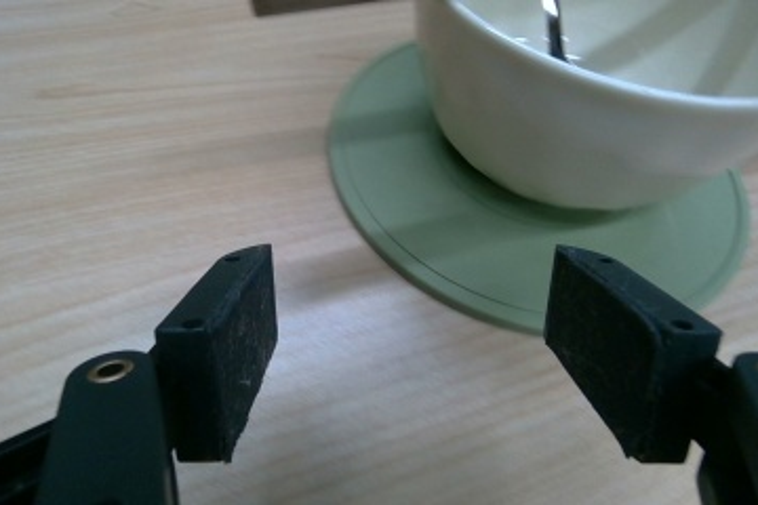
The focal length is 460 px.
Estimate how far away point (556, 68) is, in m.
0.097
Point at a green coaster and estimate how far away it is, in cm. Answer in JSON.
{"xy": [466, 236], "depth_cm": 15.2}
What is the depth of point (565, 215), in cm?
15.9
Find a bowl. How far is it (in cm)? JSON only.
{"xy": [601, 131], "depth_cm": 10.5}
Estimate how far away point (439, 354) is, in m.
0.133
